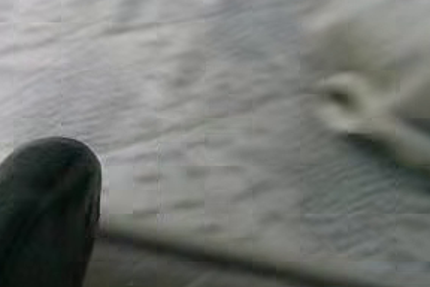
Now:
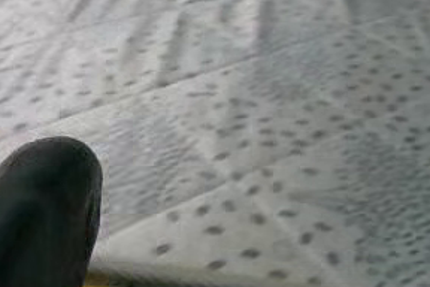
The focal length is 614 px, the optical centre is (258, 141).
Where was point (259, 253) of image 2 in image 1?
[195, 205]
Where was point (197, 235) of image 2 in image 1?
[134, 181]
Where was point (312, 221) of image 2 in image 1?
[254, 179]
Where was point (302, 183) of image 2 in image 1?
[249, 140]
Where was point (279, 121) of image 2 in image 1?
[234, 79]
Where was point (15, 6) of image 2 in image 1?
out of view
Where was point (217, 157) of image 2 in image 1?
[164, 107]
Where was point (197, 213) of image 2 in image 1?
[136, 160]
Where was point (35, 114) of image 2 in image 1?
out of view
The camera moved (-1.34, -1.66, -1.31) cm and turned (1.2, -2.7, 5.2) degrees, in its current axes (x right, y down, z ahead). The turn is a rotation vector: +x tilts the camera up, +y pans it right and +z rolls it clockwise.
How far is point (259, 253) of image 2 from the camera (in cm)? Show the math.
Same point in image 1: (195, 205)
Lens distortion: small
With the camera's turn undone = (195, 205) rotated by (-1.2, 2.7, -5.2) degrees = (231, 222)
Disparity in y = 222 - 253 = -31 px
Pixels from centre = 222 - 141 = 81 px
Depth = (focal length · move down - pixels from centre · move ahead) / disparity = (614 · (-1.66) - 81 · (-1.31)) / (-31) = (-1019.24 - (-106.11)) / (-31) = -913.13 / (-31) = 29.5 cm
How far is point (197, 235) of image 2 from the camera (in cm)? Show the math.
Same point in image 1: (134, 181)
Lens distortion: small
With the camera's turn undone = (134, 181) rotated by (-1.2, 2.7, -5.2) degrees = (168, 203)
Disparity in y = 203 - 235 = -32 px
Pixels from centre = 203 - 141 = 62 px
Depth = (focal length · move down - pixels from centre · move ahead) / disparity = (614 · (-1.66) - 62 · (-1.31)) / (-32) = (-1019.24 - (-81.22)) / (-32) = -938.02 / (-32) = 29.3 cm
